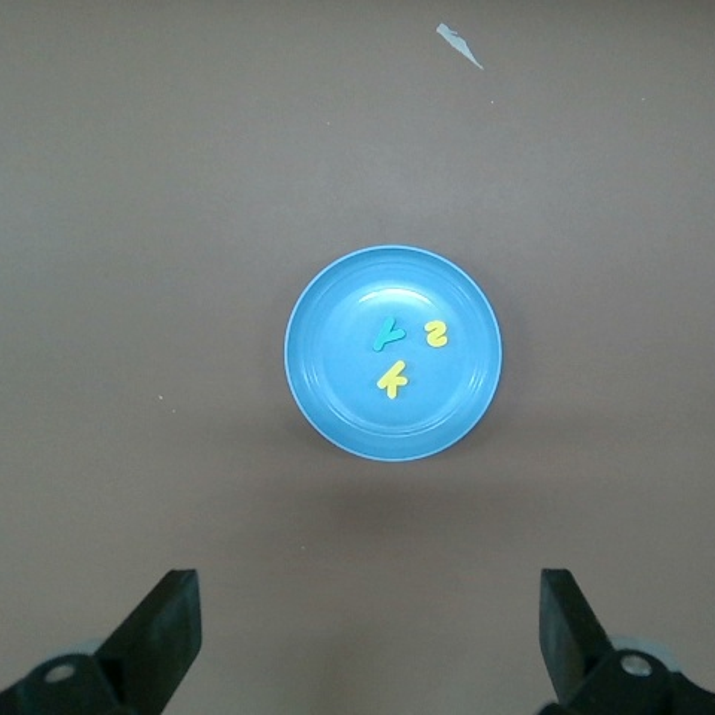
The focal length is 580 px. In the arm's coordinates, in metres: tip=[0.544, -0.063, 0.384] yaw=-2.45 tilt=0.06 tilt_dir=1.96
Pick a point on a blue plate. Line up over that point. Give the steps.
Blue plate: at (392, 338)
Where the gripper would land: (405, 370)
Error right in the image ~ -0.011 m
Error up in the image ~ 0.030 m
Image right, in the arm's axes = (cos(yaw), sin(yaw)) = (cos(-2.45), sin(-2.45)) = (-0.770, -0.638)
Image up, in the arm's axes = (-sin(yaw), cos(yaw)) = (0.638, -0.770)
Move = error right * image right + error up * image up = -0.011 * (-0.770, -0.638) + 0.030 * (0.638, -0.770) = (0.028, -0.016) m
Goal = tip + move = (0.544, -0.063) + (0.028, -0.016) = (0.572, -0.079) m
Length of the move = sqrt(0.028**2 + (-0.016)**2) = 0.032 m
Lined up to begin with (within 0.02 m)? 0.032 >= 0.02, so no
